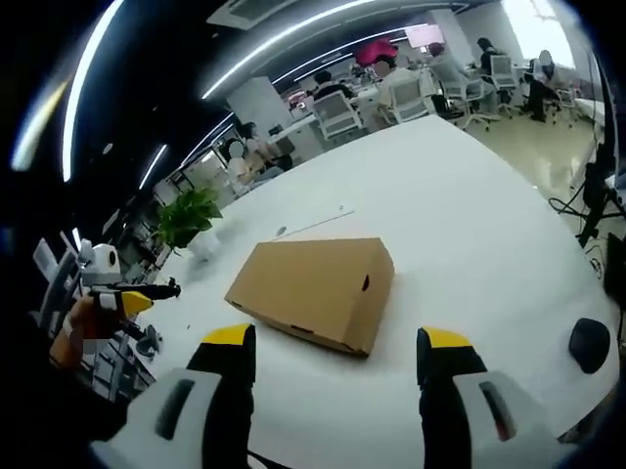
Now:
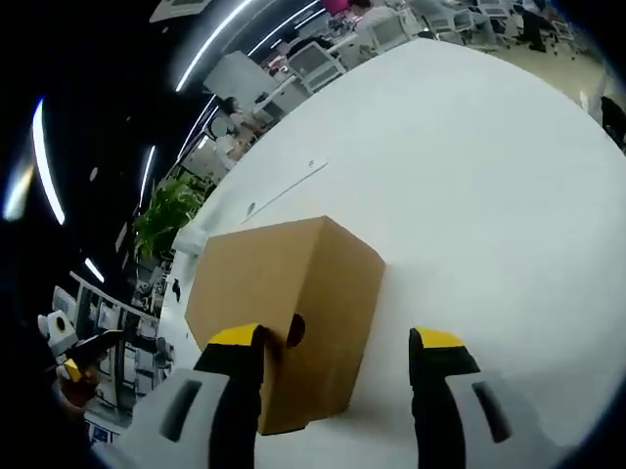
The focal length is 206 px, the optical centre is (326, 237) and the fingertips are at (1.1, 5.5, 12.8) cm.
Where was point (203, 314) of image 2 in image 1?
[252, 299]
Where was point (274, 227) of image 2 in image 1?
[330, 241]
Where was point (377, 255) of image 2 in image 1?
[394, 266]
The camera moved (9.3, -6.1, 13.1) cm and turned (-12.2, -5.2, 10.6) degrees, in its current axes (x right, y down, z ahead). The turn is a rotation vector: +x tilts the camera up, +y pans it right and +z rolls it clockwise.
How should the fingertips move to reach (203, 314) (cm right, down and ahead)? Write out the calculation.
Match in image 1: (252, 299)
Lens distortion: too large to triangulate
Estimated depth ≈ 20.8 cm
Right of the camera ≈ -15.0 cm
Down from the camera ≈ 9.4 cm
From the fingertips = (right, down, depth) - fingertips = (-15.0, 9.4, 20.8) - (1.1, 5.5, 12.8) = (-16.1, 3.9, 8.0) cm
Between the fingers? no
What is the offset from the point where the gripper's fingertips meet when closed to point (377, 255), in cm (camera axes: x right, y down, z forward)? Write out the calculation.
Match in image 1: (394, 266)
Lens distortion: small
Corrected for the turn = (394, 266) rotated by (12.2, 5.2, -10.6) degrees = (416, 207)
Parallax in y = 207 - 255 = -48 px
Pixels from centre = 207 - 237 = -30 px
Depth = (focal length * move down - pixels from centre * move ahead) / parallax = (206 * (-6.1) - (-30) * 13.1) / (-48) = (-1256.6 - (-393)) / (-48) = -863.6 / (-48) = 18.0 cm
Right of the camera = (x - centre x) * depth / focal length = (377 - 326) * 18.0 / 206 = 4.5 cm
Down from the camera = (y - centre y) * depth / focal length = (255 - 237) * 18.0 / 206 = 1.6 cm
From the fingertips = (right, down, depth) - fingertips = (4.5, 1.6, 18.0) - (1.1, 5.5, 12.8) = (3.4, -3.9, 5.2) cm
Between the fingers? no
